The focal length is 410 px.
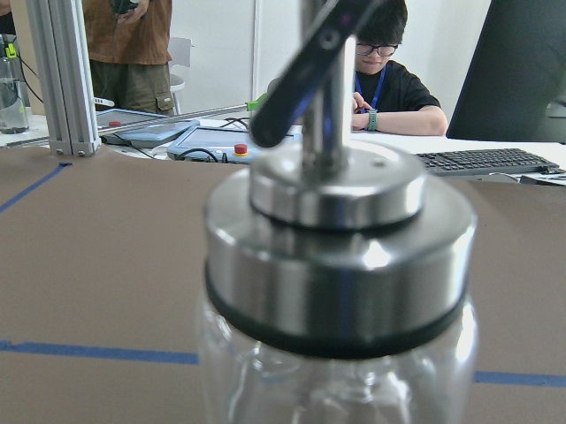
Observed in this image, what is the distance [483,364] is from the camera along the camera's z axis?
0.301m

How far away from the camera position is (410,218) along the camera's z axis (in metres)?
0.250

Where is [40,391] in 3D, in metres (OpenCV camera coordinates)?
(-0.152, 0.113, 0.254)

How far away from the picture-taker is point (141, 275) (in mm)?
371

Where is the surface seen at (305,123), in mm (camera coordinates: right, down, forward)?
(12, -48, 225)

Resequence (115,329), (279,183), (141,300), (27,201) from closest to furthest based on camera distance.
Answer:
(279,183) < (115,329) < (141,300) < (27,201)

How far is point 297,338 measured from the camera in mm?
212

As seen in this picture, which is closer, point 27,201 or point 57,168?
point 27,201

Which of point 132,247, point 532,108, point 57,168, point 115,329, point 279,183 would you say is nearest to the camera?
point 279,183

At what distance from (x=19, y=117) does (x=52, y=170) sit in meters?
0.622

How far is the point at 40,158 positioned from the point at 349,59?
1.855 ft

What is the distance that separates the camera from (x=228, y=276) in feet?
0.730

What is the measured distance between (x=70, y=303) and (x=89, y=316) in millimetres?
26

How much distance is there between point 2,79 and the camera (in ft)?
3.257

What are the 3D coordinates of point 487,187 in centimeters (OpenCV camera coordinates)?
(31.3, -3.5, 62.9)

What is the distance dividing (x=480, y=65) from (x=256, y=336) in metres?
0.640

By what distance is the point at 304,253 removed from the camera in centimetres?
20.2

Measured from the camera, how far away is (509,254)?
450mm

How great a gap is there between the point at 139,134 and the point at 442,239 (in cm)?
88.3

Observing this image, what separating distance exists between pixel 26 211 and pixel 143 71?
4.230 ft

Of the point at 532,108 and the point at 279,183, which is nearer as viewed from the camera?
the point at 279,183

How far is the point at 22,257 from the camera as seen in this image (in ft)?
1.253

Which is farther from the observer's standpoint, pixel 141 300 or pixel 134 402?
pixel 141 300
